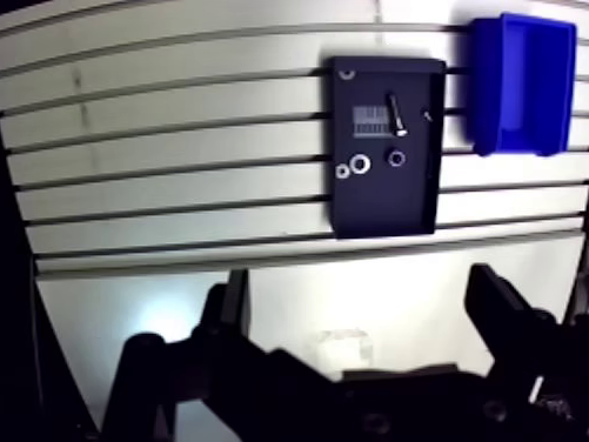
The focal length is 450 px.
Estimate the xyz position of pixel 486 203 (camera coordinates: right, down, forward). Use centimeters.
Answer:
(25.3, -2.3, 55.7)

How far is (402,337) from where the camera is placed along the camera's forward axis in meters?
0.620

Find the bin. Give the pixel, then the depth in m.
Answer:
(521, 84), 0.494 m

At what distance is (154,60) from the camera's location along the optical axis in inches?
18.07

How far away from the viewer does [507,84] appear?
0.493m

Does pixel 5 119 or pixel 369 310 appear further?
pixel 369 310

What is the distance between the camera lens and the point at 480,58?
460 millimetres

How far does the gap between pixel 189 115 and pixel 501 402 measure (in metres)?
0.463

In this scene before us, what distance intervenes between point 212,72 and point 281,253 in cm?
23.6

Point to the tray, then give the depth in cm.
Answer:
[385,212], 54.5 cm

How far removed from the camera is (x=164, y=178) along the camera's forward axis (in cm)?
51.4

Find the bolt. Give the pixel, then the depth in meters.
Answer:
(396, 113), 0.487 meters

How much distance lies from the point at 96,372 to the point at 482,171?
0.617 meters

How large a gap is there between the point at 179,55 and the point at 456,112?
33.0cm

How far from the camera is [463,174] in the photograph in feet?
1.769

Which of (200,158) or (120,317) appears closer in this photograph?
(200,158)

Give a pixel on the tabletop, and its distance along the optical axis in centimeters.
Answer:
(161, 141), 49.7 centimeters

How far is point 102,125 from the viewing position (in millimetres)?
482

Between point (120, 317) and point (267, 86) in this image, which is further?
point (120, 317)

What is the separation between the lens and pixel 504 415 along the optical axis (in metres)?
0.078

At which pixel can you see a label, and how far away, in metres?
(370, 116), 0.495 metres

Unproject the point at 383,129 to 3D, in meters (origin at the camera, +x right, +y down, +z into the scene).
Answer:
(0.102, -0.104, 0.503)
